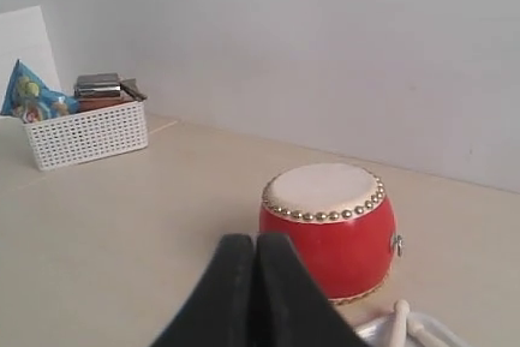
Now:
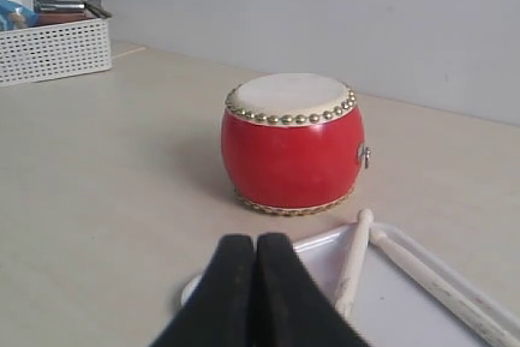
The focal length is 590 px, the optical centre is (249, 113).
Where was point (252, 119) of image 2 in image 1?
[288, 216]
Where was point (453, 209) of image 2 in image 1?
[486, 294]
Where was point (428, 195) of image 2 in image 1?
[461, 278]
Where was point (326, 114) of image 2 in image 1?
[357, 209]
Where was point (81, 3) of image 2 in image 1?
[117, 85]
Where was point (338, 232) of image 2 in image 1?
[376, 323]
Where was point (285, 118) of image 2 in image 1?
[319, 215]
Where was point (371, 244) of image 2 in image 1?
[410, 336]
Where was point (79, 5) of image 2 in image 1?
[116, 87]
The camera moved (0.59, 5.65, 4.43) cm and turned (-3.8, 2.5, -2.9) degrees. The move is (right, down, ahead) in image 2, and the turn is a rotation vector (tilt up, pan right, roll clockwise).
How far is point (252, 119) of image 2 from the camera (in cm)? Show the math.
Same point in image 1: (288, 216)
Lens distortion: small
With the camera's turn undone = (288, 216) rotated by (3.8, -2.5, 2.9) degrees = (258, 177)
Parallax in y = 177 − 119 = 58 px
Pixels from centre = 177 − 113 = 64 px
Depth = (focal length × move down − pixels from centre × move ahead) / parallax = (590 × 5.65 − 64 × 4.43) / 58 = (3333.5 − 283.52) / 58 = 3049.98 / 58 = 52.6 cm
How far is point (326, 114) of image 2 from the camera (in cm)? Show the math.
Same point in image 1: (357, 209)
Lens distortion: small
With the camera's turn undone = (357, 209) rotated by (3.8, -2.5, 2.9) degrees = (326, 173)
Parallax in y = 173 − 114 = 59 px
Pixels from centre = 173 − 113 = 60 px
Depth = (focal length × move down − pixels from centre × move ahead) / parallax = (590 × 5.65 − 60 × 4.43) / 59 = (3333.5 − 265.8) / 59 = 3067.7 / 59 = 52.0 cm
